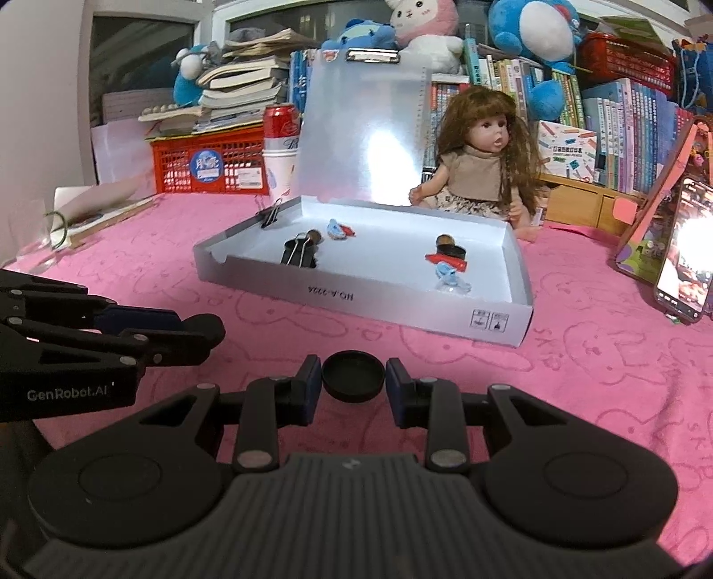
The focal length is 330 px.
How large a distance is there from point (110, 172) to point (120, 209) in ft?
0.52

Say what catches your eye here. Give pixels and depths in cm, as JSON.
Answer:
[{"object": "stamp", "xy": [448, 249], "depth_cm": 36.4}, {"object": "black round cap", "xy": [354, 376], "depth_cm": 16.2}]

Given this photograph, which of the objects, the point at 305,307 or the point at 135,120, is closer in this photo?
the point at 305,307

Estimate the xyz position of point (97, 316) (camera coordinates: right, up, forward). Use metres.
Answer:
(-0.144, -0.018, 0.146)

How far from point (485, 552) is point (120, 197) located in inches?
30.57

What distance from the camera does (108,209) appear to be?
55.3cm

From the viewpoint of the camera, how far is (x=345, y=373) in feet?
0.53

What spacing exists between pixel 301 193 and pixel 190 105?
0.43 metres

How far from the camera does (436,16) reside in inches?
19.62

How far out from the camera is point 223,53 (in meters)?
0.61

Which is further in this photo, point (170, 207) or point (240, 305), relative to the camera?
point (170, 207)

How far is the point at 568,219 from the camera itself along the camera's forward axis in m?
0.51

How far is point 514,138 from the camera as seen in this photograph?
0.44 m

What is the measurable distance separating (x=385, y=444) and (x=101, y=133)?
842 mm

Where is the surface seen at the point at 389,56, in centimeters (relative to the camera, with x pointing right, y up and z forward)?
(6.7, 41.8, 50.4)

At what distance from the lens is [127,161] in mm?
640

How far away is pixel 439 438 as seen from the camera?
0.209 feet

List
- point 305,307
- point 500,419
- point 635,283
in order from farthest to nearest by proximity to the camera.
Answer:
point 635,283 → point 305,307 → point 500,419
